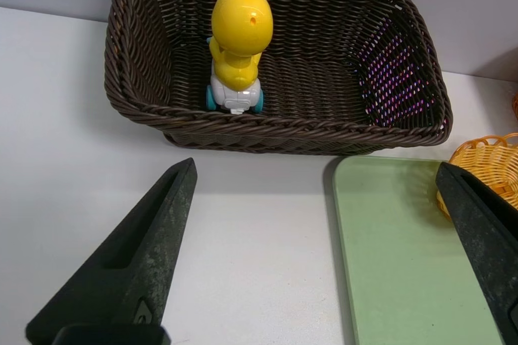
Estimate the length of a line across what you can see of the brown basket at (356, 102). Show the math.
Physical size ≈ 29.7 cm
Edges: (105, 76), (441, 76)
Apparent size = 441 - 105 = 336 px
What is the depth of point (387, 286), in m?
0.32
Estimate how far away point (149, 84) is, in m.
0.29
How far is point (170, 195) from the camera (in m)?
0.10
